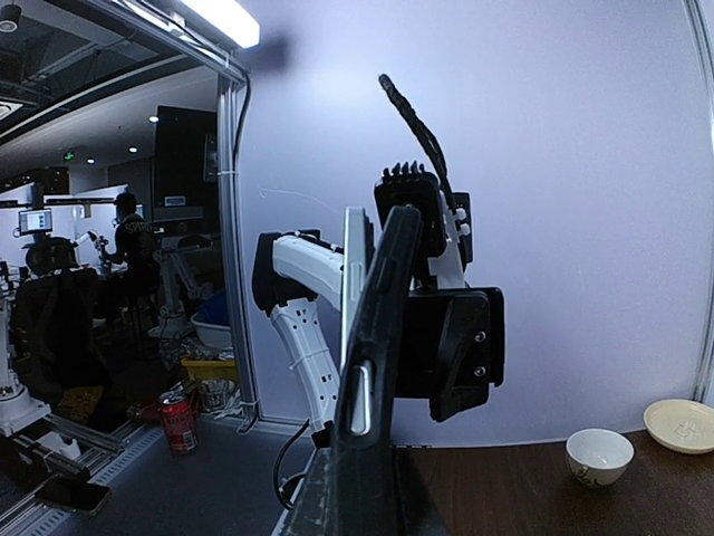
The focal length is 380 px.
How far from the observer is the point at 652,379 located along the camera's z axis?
0.617 metres

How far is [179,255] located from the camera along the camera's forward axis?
3.975ft

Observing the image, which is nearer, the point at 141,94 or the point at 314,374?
the point at 314,374

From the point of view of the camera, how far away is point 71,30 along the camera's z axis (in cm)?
222.9

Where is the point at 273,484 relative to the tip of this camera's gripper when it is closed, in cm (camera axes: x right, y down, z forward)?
(-15.0, 31.0, 45.7)

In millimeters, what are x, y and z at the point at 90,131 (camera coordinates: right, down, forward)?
(-3265, -1609, 3546)

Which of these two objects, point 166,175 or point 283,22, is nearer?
point 283,22

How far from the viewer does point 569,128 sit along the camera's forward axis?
0.583 meters

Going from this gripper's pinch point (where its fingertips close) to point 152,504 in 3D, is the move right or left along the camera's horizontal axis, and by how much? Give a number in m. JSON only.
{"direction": "left", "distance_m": 0.343}

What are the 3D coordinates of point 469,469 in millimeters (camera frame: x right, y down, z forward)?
(183, 352, 571)

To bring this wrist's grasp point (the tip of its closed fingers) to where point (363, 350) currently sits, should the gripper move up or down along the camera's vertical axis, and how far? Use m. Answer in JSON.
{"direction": "up", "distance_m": 0.035}

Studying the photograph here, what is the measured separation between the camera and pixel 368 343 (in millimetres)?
87

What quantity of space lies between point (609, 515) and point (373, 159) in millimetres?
705

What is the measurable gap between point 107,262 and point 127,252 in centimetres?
24.8

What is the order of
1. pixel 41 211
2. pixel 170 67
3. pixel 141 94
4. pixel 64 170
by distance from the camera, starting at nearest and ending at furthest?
pixel 41 211, pixel 170 67, pixel 141 94, pixel 64 170

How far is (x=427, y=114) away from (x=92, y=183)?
14.968 ft

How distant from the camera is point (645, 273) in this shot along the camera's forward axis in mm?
595

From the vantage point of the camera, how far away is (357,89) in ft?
2.086

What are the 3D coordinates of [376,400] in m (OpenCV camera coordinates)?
(0.003, 0.028, 0.075)

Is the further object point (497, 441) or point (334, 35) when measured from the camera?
point (497, 441)

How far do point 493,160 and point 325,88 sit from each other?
33.0cm

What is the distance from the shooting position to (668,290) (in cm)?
59.0

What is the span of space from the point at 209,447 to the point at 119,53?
4282 millimetres

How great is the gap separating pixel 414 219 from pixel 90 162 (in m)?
4.927

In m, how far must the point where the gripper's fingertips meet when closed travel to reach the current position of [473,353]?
0.131

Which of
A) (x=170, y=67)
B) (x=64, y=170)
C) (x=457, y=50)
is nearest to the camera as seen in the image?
(x=457, y=50)

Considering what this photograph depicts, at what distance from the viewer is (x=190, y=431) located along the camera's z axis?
2.037 ft
